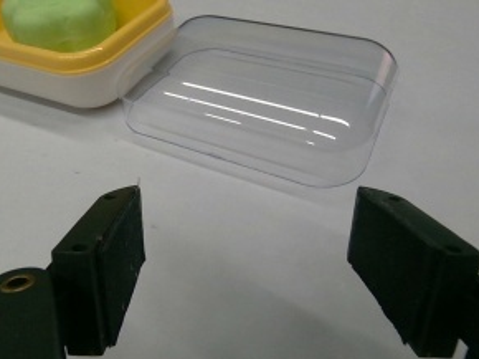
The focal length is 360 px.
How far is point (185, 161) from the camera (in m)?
0.17
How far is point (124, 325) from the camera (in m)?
0.12
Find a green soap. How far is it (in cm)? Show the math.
Pixel: (56, 25)
Opposite edges: (5, 26), (114, 26)
Size in the image = 114 − 5 = 109 px
Actual size ≈ 5.9 cm
Distance from the camera = focal length × actual size / size in the image = 360 × 5.9 / 109 = 19.5 cm
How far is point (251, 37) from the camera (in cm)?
24.9
